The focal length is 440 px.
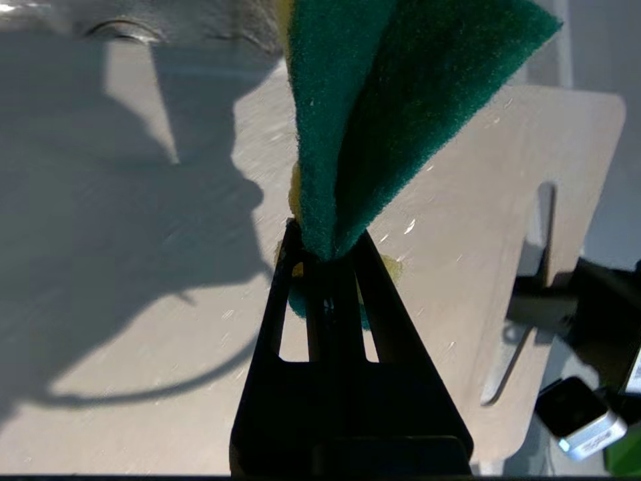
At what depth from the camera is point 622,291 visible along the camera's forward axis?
0.847 ft

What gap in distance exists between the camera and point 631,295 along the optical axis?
0.254 meters

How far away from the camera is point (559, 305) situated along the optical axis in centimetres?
27.4

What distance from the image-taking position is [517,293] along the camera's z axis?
278 millimetres

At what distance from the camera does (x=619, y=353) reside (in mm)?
251

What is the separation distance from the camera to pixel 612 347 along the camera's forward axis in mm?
255

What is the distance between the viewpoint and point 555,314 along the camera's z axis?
0.276m
